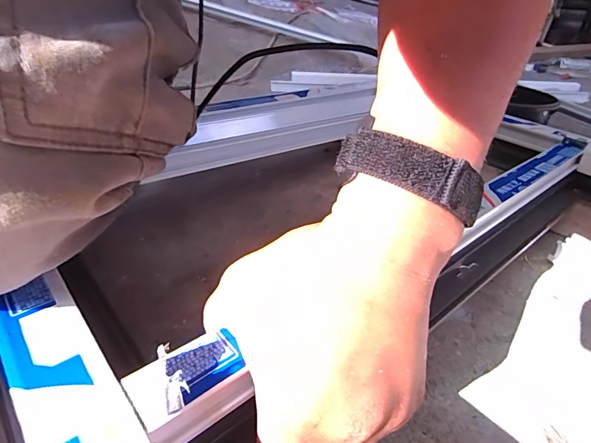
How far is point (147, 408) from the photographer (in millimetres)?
152

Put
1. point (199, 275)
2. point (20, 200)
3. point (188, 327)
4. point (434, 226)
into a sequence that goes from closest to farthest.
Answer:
point (20, 200)
point (434, 226)
point (188, 327)
point (199, 275)

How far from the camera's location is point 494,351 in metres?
0.29

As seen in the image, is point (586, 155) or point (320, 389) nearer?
point (320, 389)

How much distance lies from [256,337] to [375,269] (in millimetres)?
61

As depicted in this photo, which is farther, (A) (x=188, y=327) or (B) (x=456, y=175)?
(A) (x=188, y=327)

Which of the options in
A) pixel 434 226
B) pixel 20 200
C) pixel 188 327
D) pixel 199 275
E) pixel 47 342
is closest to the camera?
pixel 20 200

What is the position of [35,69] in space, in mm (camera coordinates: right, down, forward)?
(-86, -51, 141)

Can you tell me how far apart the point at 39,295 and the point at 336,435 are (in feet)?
0.52

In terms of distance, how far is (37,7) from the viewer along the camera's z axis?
5.88 inches

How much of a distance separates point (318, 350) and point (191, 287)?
231mm

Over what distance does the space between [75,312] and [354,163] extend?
15.0cm

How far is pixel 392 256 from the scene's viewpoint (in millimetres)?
159

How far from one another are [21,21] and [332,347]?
16.1 cm

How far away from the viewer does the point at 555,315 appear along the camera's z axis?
0.45m

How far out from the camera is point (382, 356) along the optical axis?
0.506 ft

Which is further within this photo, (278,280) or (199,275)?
(199,275)

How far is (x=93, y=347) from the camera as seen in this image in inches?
6.96

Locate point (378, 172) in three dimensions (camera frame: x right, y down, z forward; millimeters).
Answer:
(36, -21, 160)

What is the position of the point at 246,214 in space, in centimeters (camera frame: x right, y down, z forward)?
(-5.7, -0.9, 47.6)

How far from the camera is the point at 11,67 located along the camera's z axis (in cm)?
13.7

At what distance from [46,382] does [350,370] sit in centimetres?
12.0

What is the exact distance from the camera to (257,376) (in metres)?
0.16
